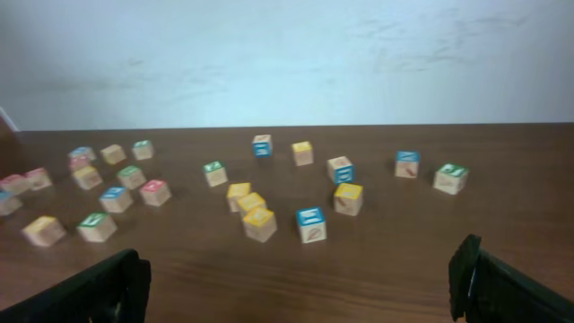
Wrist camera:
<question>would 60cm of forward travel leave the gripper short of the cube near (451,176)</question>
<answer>no</answer>
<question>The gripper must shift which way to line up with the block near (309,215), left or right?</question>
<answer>The block near (309,215)? right.</answer>
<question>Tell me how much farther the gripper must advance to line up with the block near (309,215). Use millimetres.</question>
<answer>Around 237mm forward.</answer>
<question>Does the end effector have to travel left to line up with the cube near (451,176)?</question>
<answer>no</answer>
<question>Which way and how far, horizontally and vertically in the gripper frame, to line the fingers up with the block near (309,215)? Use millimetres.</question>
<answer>You'd move 31mm right and 147mm down.</answer>
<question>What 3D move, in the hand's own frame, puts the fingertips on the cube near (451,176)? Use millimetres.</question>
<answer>Go 237mm right, 121mm down and 297mm forward.</answer>
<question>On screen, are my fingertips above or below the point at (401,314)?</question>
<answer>In the image, the fingertips are above the point at (401,314).</answer>
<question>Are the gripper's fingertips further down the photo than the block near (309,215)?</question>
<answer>Yes.</answer>
